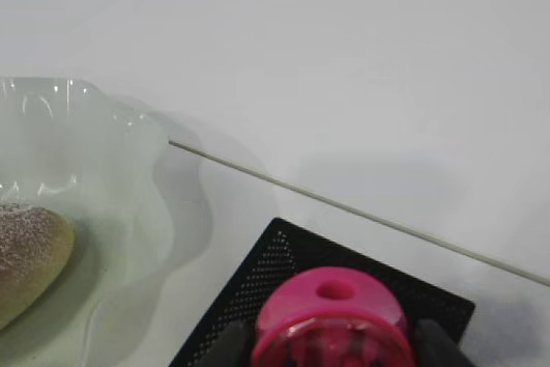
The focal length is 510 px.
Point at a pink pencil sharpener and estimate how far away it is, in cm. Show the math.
Location: (331, 359)
Opposite edges: (251, 359), (413, 359)
Span in the image = 413 - 251 = 162 px
Actual span ~ 3.2 cm
Depth = focal length * actual span / span in the image = 510 * 3.2 / 162 = 10.1 cm
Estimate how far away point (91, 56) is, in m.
0.400
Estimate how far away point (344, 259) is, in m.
0.163
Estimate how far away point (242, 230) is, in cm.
30.1
